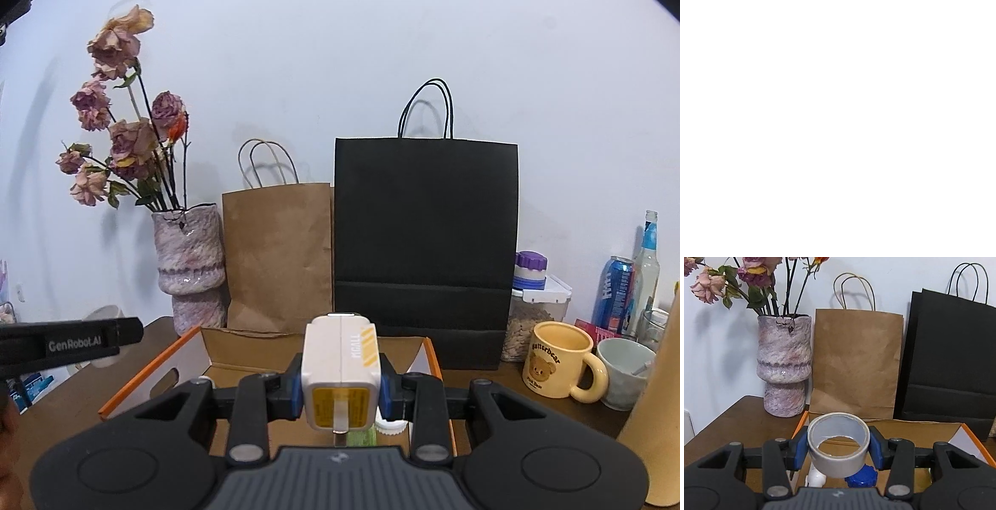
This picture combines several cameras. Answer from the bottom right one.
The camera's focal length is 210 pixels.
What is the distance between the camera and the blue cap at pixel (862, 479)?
I'd estimate 303 mm.

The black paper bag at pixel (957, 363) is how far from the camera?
The camera is 390 mm from the black paper bag at pixel (957, 363).

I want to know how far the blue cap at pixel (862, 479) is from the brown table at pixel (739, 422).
Close to 316 mm.

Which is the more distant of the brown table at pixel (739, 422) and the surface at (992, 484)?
The brown table at pixel (739, 422) is the more distant one.

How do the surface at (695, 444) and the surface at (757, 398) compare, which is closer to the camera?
Should be the surface at (695, 444).

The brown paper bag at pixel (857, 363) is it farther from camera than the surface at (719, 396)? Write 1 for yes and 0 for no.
0

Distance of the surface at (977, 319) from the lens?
The surface at (977, 319) sits about 354 mm away.

